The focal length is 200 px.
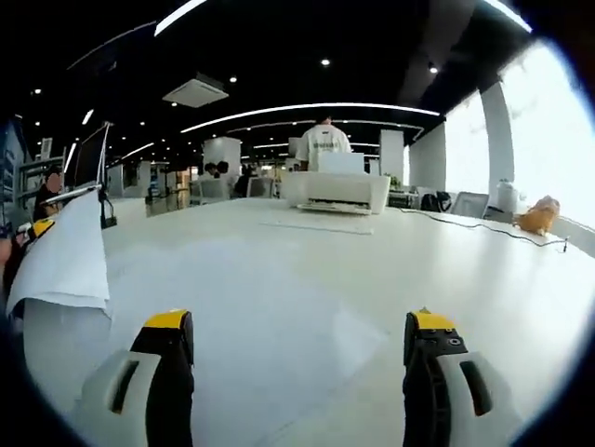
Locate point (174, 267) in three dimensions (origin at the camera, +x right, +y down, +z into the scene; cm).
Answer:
(-16.8, 5.7, 22.5)

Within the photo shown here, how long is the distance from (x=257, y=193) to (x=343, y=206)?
2228 millimetres

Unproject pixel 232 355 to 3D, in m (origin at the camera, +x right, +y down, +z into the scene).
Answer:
(-0.044, 0.088, 0.107)

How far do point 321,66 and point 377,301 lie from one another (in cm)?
345.4

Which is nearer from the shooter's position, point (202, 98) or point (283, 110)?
point (202, 98)

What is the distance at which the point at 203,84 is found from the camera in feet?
7.150

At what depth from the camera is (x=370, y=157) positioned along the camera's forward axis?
5.360 metres

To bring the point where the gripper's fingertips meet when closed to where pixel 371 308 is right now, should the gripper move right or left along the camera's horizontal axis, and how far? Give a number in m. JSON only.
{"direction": "right", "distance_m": 0.058}

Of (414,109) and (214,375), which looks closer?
(214,375)

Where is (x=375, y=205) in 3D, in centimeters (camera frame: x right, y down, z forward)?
(28.7, -7.7, 68.8)

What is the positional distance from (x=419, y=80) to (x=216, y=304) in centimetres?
387.2

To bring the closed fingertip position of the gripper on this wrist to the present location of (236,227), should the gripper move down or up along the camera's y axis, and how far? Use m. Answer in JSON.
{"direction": "up", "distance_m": 0.052}

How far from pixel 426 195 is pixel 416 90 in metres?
2.211

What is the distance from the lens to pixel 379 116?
165.97 inches

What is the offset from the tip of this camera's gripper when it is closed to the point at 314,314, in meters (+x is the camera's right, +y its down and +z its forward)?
(0.003, 0.022, 0.032)

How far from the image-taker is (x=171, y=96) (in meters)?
2.256

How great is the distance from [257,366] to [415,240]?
39.6 centimetres

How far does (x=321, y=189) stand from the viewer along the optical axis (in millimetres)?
756

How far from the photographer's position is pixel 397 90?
271.7cm

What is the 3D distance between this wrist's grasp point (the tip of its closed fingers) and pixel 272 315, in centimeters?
4.9

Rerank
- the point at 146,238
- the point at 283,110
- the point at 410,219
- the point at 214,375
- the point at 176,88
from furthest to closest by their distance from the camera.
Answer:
1. the point at 283,110
2. the point at 176,88
3. the point at 410,219
4. the point at 146,238
5. the point at 214,375

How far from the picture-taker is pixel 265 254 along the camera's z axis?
296 mm

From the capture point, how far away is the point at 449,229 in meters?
0.482

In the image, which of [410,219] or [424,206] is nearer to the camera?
[410,219]

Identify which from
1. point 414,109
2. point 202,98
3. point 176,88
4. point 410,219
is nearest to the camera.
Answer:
point 410,219

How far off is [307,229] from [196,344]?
36.2 centimetres

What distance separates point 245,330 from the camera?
134mm
